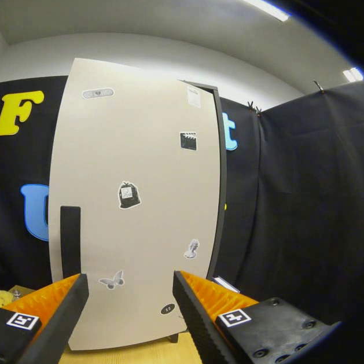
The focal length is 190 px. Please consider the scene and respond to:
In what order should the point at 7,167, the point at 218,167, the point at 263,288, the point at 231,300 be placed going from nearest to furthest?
1. the point at 231,300
2. the point at 218,167
3. the point at 7,167
4. the point at 263,288

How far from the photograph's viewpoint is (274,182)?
1.165 m

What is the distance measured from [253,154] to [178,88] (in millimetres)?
997

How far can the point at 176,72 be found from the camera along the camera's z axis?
45.63 inches

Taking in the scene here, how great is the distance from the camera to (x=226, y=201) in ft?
3.651

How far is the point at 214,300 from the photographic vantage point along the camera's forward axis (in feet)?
0.318

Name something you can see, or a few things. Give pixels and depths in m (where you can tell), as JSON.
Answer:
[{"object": "cabinet door", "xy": [133, 204], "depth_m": 0.317}, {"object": "dark vertical handle", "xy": [70, 239]}, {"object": "shoe cabinet", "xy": [217, 182], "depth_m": 0.447}]

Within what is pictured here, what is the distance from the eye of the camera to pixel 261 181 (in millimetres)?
1248

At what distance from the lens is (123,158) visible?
31.0cm

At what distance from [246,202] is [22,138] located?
134.0 cm

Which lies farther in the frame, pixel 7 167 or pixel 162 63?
pixel 162 63

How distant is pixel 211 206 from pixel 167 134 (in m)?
0.206

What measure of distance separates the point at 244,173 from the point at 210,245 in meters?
0.870

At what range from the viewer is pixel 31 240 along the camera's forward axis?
61.1 cm

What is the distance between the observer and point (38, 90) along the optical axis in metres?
0.717

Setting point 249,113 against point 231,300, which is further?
point 249,113

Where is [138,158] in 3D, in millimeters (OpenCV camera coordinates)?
(-76, -49, 327)

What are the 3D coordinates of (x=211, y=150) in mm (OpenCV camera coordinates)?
(72, -85, 442)
